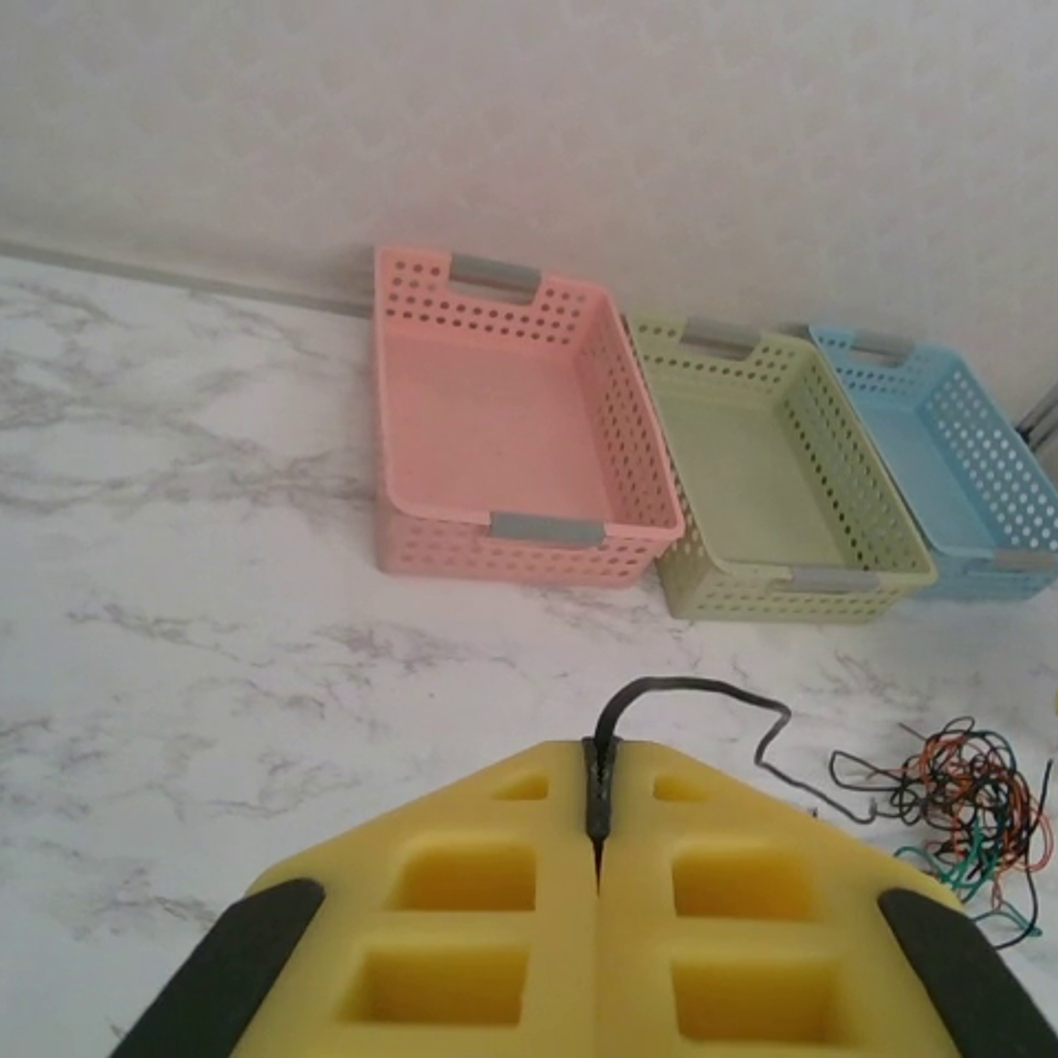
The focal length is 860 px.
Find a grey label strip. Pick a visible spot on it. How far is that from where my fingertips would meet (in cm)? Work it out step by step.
Where the fingertips would meet: at (603, 796), depth ≈ 9.5 cm
Grey label strip: at (505, 527), depth ≈ 55.4 cm
Ahead = object depth - fingertip depth = 55.4 - 9.5 = 45.9 cm
Right of the fingertips ≈ -5.7 cm
Down from the fingertips ≈ -2.9 cm
Total distance = sqrt(ahead^2 + right^2 + down^2) = sqrt(45.9^2 + (-5.7)^2 + (-2.9)^2) = 46.3 cm
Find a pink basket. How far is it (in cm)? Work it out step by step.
Location: (521, 452)
Opposite edges: (380, 416), (653, 416)
Apparent span = 653 - 380 = 273 px
Real span ≈ 21.9 cm
Distance from the camera = focal length * real span / apparent span = 860 * 21.9 / 273 = 69.0 cm
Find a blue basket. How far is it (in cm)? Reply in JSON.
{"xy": [1001, 530], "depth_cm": 86.9}
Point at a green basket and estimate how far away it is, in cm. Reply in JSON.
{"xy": [801, 530], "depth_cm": 78.0}
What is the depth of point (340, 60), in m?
0.623
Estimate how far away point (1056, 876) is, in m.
0.633
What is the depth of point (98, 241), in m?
0.704
